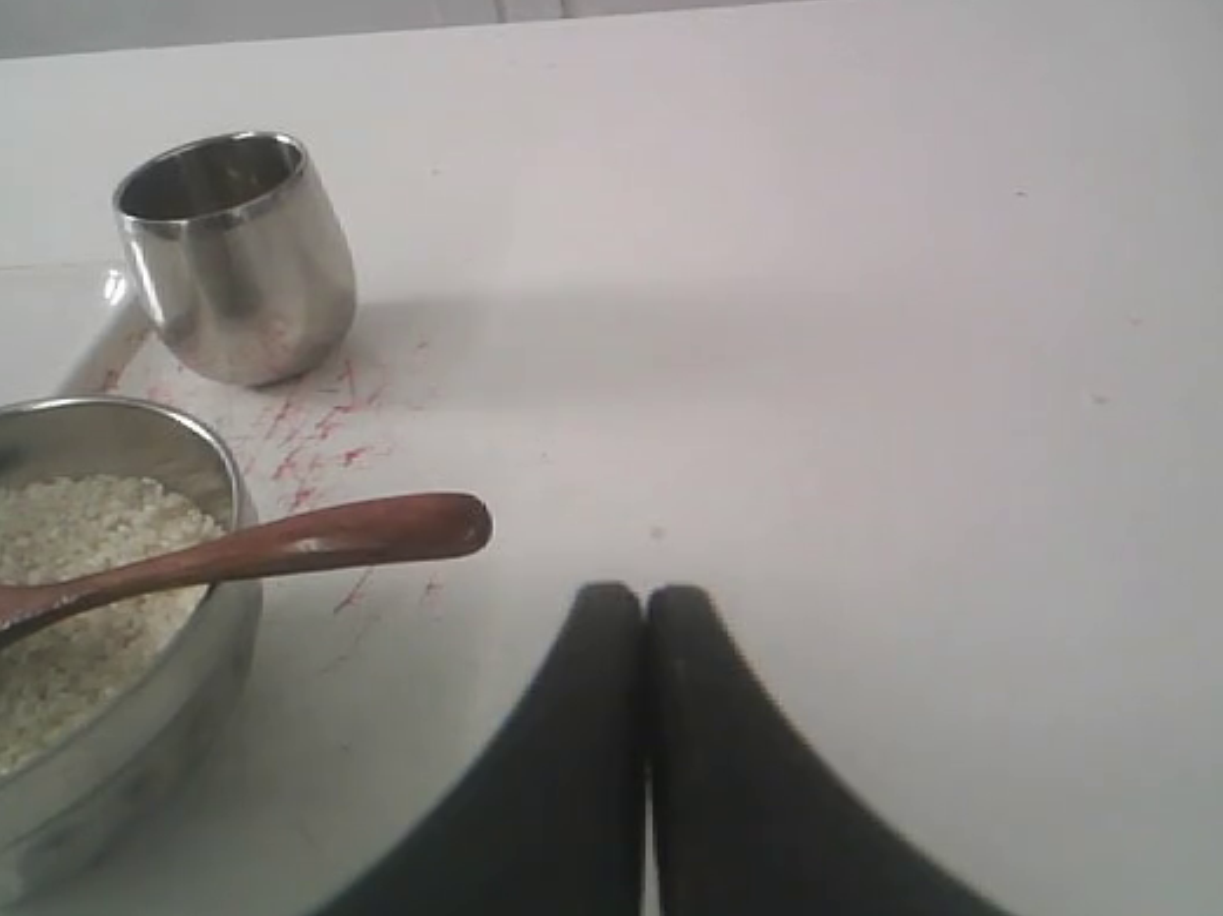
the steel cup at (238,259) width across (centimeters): 7.5
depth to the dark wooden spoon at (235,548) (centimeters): 26.6
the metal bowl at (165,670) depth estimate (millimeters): 252
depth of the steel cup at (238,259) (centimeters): 40.6
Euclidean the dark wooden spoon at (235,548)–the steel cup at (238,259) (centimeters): 16.7
